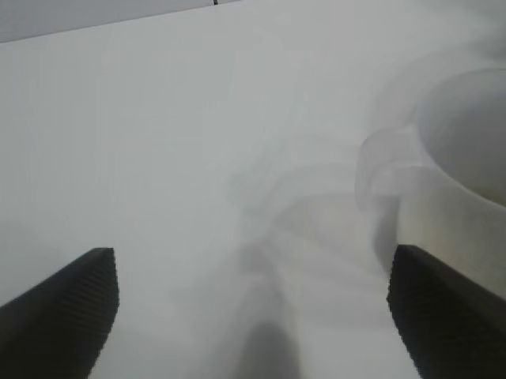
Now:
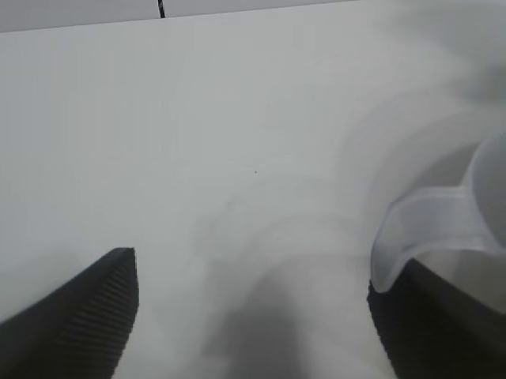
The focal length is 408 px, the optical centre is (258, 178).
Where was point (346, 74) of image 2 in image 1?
[376, 45]
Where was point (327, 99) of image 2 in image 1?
[358, 67]
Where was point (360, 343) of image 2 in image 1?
[382, 249]
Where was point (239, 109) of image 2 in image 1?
[283, 80]
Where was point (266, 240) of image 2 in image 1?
[308, 180]
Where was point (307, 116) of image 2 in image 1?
[340, 83]
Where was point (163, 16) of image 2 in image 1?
[216, 3]
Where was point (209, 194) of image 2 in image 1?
[261, 148]
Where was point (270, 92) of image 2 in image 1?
[309, 65]
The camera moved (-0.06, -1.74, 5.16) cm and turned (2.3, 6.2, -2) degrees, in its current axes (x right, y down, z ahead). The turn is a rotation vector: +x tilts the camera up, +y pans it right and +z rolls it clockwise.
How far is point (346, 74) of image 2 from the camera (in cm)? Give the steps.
In image 1: (376, 45)
Lens distortion: small
Without the rotation = (376, 45) rotated by (-2.3, -6.2, 2) degrees = (332, 69)
Parallax in x = 332 − 346 = -14 px
Pixels from centre = 332 − 258 = 74 px
Depth = (focal length × move right − pixels from centre × move ahead) ÷ parallax = (408 × (-0.06) − 74 × 5.16) ÷ (-14) = (-24.48 − 381.84) ÷ (-14) = -406.32 ÷ (-14) = 29.0 cm
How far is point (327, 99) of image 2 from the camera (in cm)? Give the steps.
In image 1: (358, 67)
Lens distortion: small
Without the rotation = (358, 67) rotated by (-2.3, -6.2, 2) degrees = (315, 89)
Parallax in x = 315 − 327 = -12 px
Pixels from centre = 315 − 258 = 57 px
Depth = (focal length × move right − pixels from centre × move ahead) ÷ parallax = (408 × (-0.06) − 57 × 5.16) ÷ (-12) = (-24.48 − 294.12) ÷ (-12) = -318.6 ÷ (-12) = 26.6 cm
